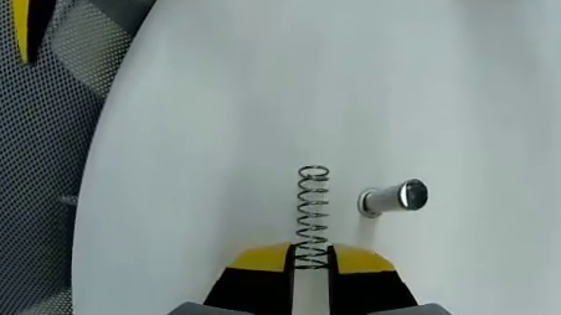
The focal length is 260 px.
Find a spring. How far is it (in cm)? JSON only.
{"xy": [312, 200], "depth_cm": 14.5}
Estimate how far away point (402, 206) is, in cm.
9.0
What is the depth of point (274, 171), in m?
0.149
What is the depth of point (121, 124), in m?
0.155
